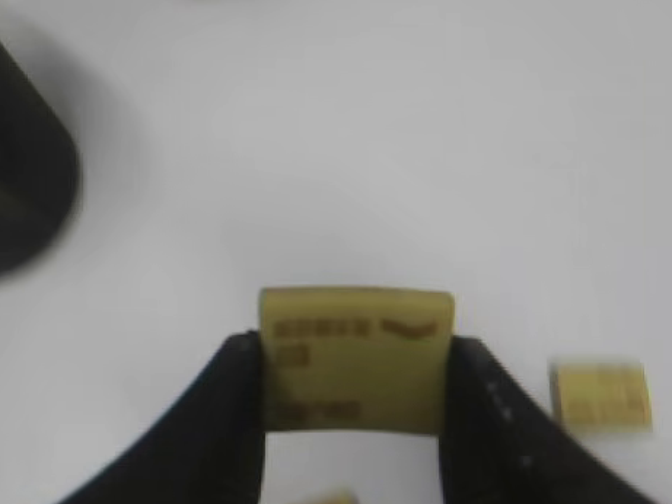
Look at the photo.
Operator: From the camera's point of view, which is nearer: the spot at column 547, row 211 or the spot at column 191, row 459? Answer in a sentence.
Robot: In the depth comparison of the spot at column 547, row 211 and the spot at column 191, row 459, the closer one is the spot at column 191, row 459.
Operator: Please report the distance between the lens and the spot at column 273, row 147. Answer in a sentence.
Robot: In this image, the depth of the spot at column 273, row 147 is roughly 30.2cm.
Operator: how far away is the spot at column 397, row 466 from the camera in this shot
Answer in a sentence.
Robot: The z-distance from the camera to the spot at column 397, row 466 is 26.7cm.
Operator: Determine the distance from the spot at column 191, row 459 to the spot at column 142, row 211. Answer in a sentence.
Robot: The segment joining the spot at column 191, row 459 and the spot at column 142, row 211 has a length of 22.5cm.
